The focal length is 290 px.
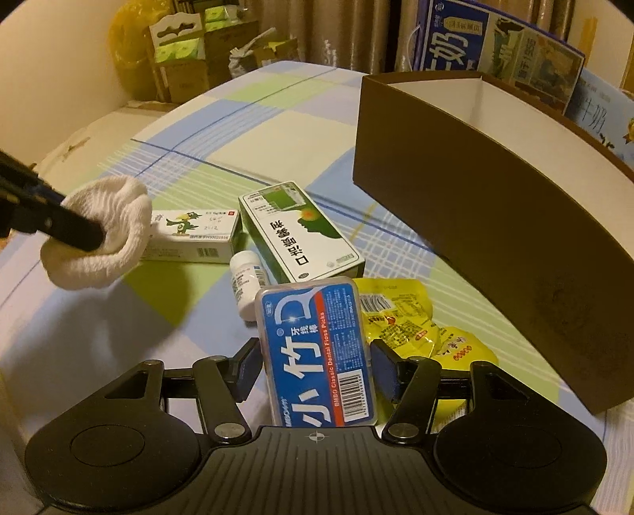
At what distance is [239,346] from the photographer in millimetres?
196

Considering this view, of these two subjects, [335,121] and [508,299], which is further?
[335,121]

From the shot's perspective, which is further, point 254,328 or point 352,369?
point 254,328

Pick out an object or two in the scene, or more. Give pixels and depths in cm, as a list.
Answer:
- open brown box [495,238]: 18.7 cm
- green box [301,234]: 22.1 cm
- cloth [111,238]: 14.5 cm
- small white bottle [246,281]: 19.7 cm
- blue floss pick box [317,349]: 14.5 cm

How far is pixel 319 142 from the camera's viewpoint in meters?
0.356

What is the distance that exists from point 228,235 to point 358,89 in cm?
44.4

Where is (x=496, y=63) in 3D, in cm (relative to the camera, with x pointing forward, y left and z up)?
(30.0, -27.1, 31.9)

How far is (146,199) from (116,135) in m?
1.296

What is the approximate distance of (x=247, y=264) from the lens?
0.207 meters

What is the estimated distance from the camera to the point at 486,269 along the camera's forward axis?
0.687 ft

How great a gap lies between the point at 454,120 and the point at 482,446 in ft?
0.629

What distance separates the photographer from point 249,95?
0.463 metres

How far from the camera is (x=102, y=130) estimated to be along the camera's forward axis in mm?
1073

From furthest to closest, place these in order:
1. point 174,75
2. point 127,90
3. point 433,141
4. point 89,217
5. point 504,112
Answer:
point 127,90
point 174,75
point 504,112
point 433,141
point 89,217

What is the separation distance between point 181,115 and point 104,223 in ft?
1.286

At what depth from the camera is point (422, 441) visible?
0.179 ft

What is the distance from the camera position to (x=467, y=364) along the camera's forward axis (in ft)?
0.516

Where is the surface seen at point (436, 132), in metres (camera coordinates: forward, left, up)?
(0.183, -0.086, 0.102)
